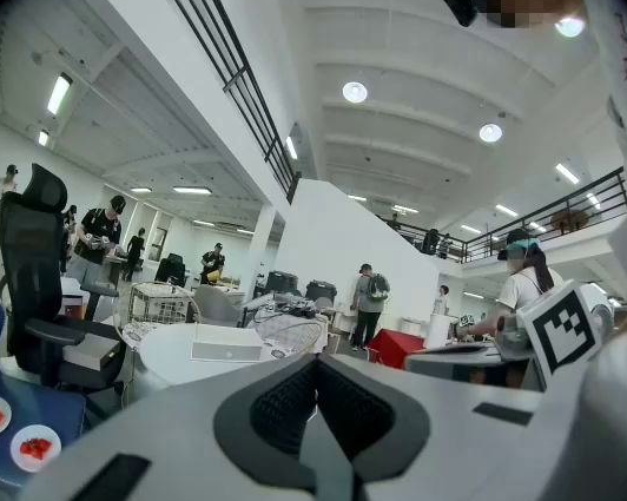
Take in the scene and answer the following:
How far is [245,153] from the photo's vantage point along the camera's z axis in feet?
7.854

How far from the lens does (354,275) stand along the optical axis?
3.998 metres

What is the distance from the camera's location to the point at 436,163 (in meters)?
5.117

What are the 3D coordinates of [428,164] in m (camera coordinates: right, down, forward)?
(4.016, -3.126, 5.408)

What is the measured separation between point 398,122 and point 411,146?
1026mm

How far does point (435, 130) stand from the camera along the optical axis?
4.198m

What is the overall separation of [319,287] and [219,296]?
7.243 feet

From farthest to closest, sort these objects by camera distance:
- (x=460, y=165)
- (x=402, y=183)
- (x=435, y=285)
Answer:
1. (x=402, y=183)
2. (x=460, y=165)
3. (x=435, y=285)

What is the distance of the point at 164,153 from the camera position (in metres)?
2.628

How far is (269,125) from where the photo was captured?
3.094 meters

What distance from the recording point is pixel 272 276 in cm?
350.1

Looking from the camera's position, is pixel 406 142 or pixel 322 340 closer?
pixel 322 340

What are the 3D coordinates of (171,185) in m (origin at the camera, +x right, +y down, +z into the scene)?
(-3.840, -1.843, 4.028)

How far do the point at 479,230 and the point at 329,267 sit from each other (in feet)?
26.479

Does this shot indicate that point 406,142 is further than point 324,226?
Yes

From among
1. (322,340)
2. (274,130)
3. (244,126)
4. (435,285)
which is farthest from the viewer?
(435,285)

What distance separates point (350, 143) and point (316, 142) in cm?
120.8

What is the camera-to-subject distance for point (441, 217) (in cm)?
728.9

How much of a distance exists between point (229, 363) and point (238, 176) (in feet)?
11.615

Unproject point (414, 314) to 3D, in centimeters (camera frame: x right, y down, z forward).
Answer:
(234.4, 144.4, 362.8)

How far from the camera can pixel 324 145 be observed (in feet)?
20.097

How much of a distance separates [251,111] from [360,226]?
10.672 feet

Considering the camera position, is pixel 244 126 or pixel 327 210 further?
pixel 327 210
